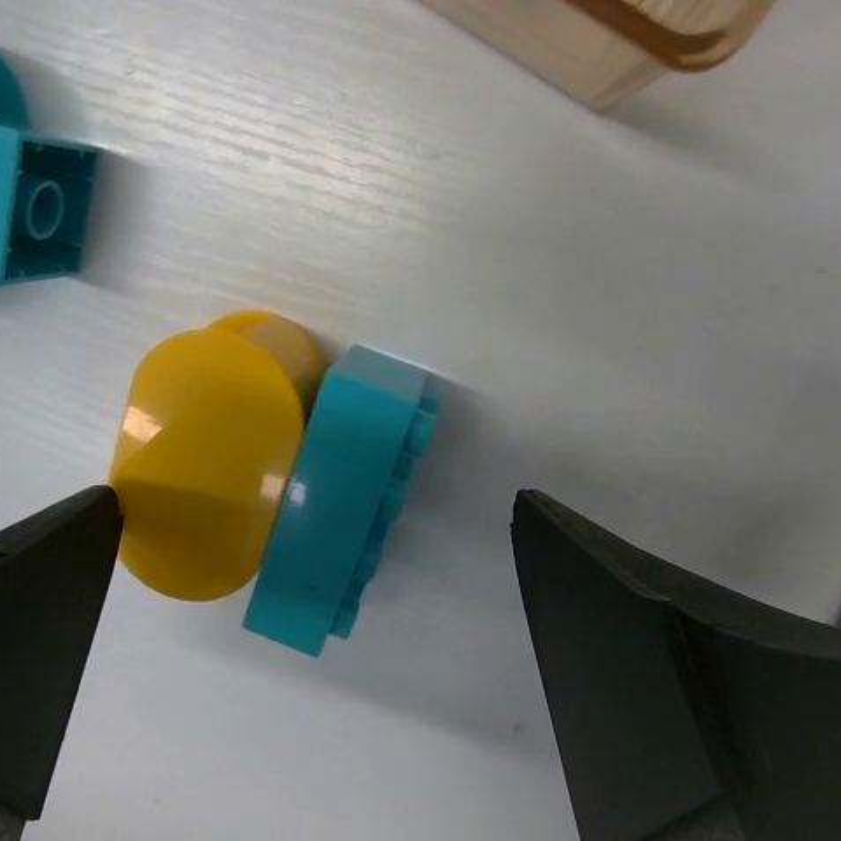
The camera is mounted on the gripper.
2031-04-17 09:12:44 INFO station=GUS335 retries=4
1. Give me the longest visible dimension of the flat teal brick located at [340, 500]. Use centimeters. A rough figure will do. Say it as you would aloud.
seven centimetres
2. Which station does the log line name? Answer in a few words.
Station GUS335
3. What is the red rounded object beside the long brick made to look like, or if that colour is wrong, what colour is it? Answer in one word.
Yellow
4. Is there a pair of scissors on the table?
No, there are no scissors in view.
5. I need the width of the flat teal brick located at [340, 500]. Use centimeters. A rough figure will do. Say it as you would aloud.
two centimetres
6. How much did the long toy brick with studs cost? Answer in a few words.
Can't tell from the photo.
